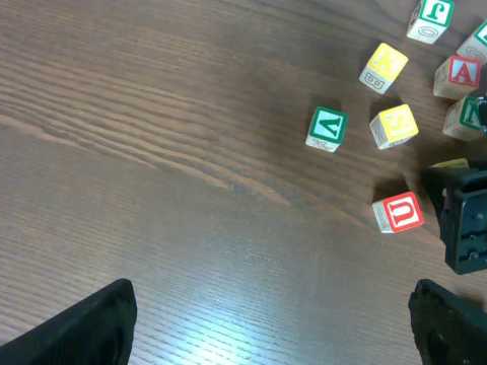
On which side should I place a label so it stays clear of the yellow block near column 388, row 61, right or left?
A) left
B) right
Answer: A
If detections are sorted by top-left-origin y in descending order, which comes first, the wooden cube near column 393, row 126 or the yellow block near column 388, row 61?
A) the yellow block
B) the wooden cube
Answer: B
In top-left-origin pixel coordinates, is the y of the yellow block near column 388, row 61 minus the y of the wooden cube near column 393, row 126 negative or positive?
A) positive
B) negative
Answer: B
